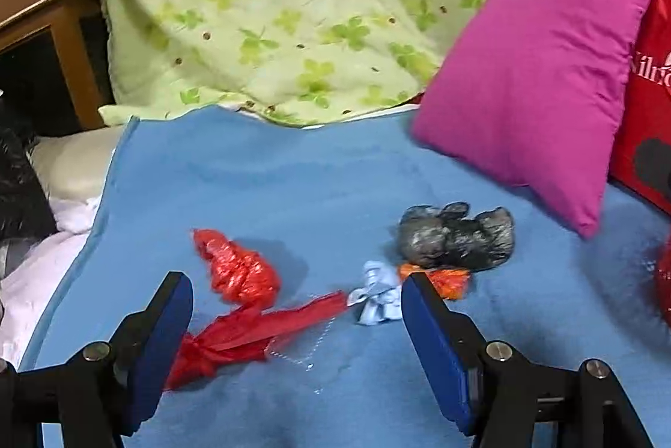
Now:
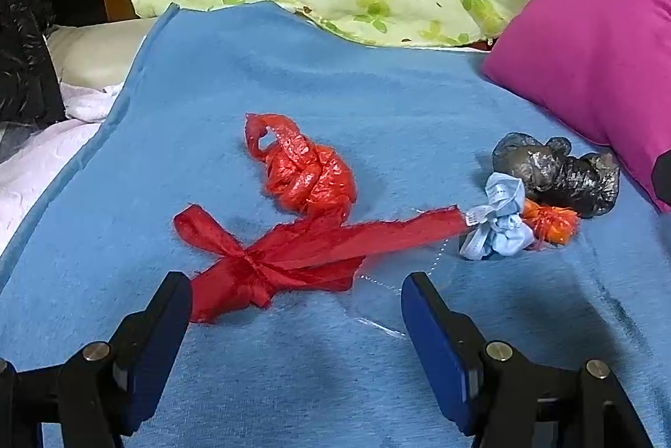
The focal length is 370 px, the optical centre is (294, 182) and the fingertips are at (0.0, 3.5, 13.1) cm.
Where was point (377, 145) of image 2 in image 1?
[303, 233]
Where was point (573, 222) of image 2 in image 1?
[463, 280]
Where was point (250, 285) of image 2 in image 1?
[198, 362]
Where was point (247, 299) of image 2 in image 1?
[197, 372]
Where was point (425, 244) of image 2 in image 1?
[314, 324]
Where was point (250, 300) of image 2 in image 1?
[199, 373]
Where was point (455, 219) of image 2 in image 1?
[337, 302]
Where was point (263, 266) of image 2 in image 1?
[204, 349]
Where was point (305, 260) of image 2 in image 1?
[231, 342]
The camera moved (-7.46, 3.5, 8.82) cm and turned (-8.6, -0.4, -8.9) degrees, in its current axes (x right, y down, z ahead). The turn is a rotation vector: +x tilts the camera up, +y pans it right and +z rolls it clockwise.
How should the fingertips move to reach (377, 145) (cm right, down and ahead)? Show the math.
In image 1: (303, 233)
Lens distortion: small
Corrected for the turn = (303, 233) rotated by (8.6, 0.4, 8.9) degrees = (302, 178)
Shift in x = 302 - 377 = -75 px
Pixels from centre = 302 - 294 = 8 px
Depth = (focal length * move right - pixels from centre * move ahead) / shift = (370 * (-7.46) - 8 * 8.82) / (-75) = (-2760.2 - 70.56) / (-75) = -2830.76 / (-75) = 37.7 cm
Right of the camera ~ 8.7 cm
Down from the camera ~ -3.9 cm
From the fingertips = (right, down, depth) - fingertips = (8.7, -3.9, 37.7) - (0.0, 3.5, 13.1) = (8.7, -7.4, 24.6) cm
Between the fingers? no
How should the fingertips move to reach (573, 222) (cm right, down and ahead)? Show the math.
In image 1: (463, 280)
Lens distortion: too large to triangulate
Estimated depth ~ 22.8 cm
Right of the camera ~ 21.9 cm
Down from the camera ~ 3.1 cm
From the fingertips = (right, down, depth) - fingertips = (21.9, 3.1, 22.8) - (0.0, 3.5, 13.1) = (21.9, -0.4, 9.7) cm
Between the fingers? no
